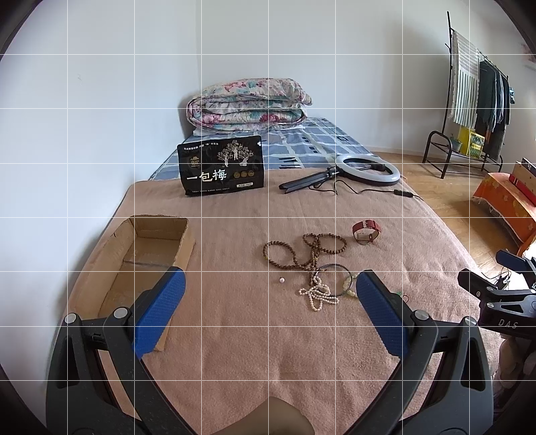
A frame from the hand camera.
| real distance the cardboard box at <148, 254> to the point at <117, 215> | 25 cm |
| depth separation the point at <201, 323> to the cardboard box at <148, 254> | 10 cm |
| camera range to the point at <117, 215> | 50 cm |
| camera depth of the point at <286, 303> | 30 cm |
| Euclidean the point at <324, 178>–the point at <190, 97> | 116 cm |
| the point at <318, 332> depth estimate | 26 cm |
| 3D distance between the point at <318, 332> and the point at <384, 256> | 22 cm |
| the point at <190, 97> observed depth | 121 cm |
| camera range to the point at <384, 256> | 37 cm |
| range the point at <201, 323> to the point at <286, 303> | 14 cm |
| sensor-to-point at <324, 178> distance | 61 cm |
